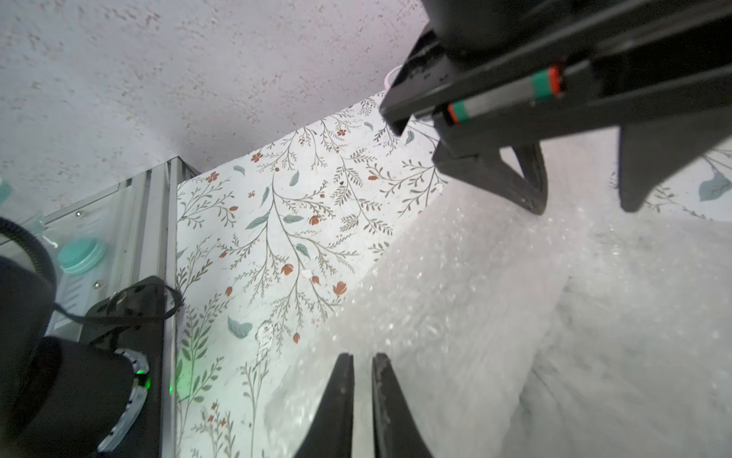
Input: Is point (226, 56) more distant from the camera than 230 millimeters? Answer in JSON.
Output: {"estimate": true}
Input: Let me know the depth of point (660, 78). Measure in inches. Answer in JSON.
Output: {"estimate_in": 2.5}
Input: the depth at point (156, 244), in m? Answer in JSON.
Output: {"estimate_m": 0.294}
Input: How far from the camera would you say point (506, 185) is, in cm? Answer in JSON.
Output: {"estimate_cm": 11.9}
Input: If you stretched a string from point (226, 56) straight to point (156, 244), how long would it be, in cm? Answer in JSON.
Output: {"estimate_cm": 24.7}
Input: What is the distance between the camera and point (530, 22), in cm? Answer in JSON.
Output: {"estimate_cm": 6.7}
